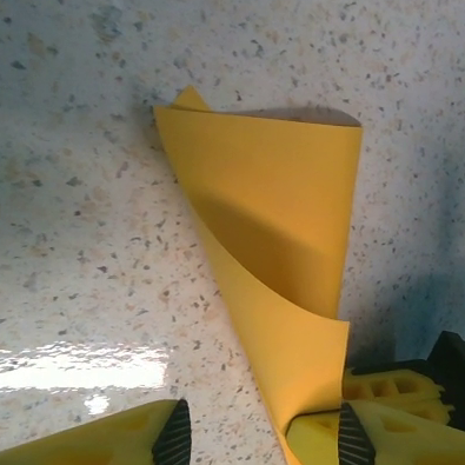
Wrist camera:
Forward distance along the gripper's axis, fingertips to the orange paper sheet at (266, 184)?
A: 5 cm B: 8 cm
B

gripper axis vs the orange paper sheet at (266, 184): inside 4 cm?
A: Yes B: No
A

